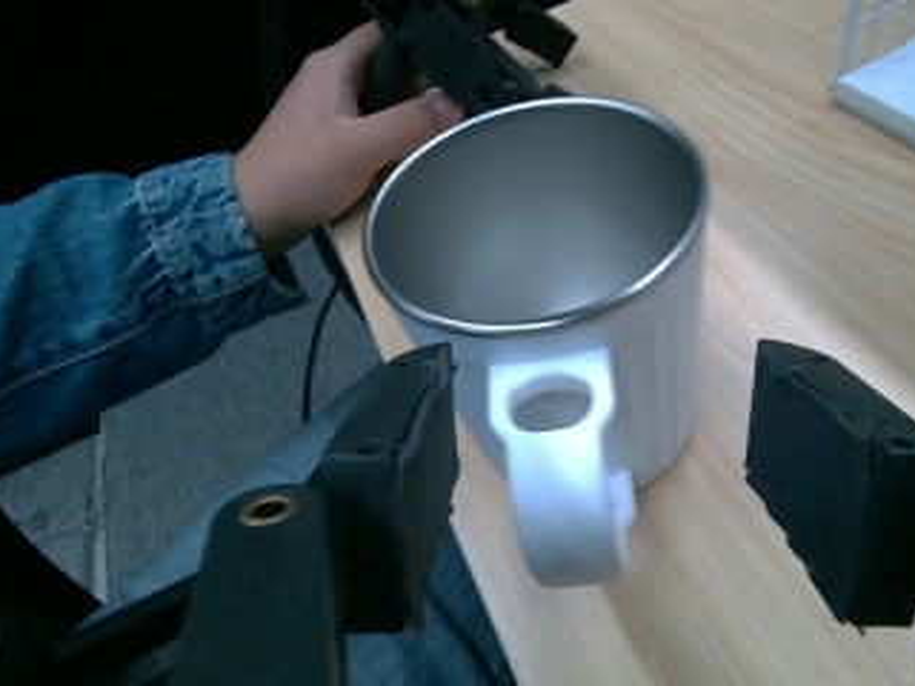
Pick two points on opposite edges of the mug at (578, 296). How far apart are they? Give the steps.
Actual span: about 12.2 cm
Edge pixels: (481, 116), (669, 462)
Apparent span = sqrt((669 - 481)^2 + (462 - 116)^2) = 394 px
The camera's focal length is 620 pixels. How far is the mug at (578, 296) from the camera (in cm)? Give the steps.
Distance = focal length * actual span / apparent span = 620 * 12.2 / 394 = 19.2 cm
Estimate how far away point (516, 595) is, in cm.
19.5
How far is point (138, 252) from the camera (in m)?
0.271
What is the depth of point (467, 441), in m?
0.231
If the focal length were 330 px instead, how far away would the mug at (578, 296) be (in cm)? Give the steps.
Distance = focal length * actual span / apparent span = 330 * 12.2 / 394 = 10.2 cm
